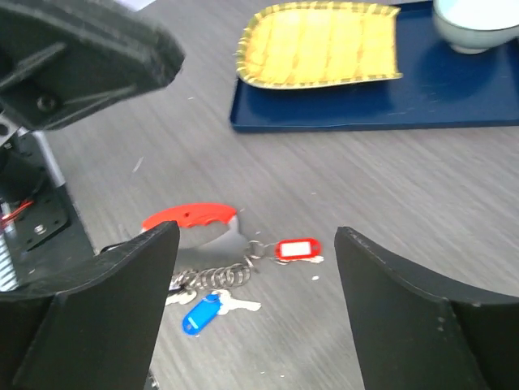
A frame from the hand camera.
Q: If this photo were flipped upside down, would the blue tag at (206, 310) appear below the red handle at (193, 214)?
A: No.
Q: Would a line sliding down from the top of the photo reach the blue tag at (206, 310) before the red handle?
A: No.
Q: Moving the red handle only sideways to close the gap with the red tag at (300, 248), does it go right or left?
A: Right.
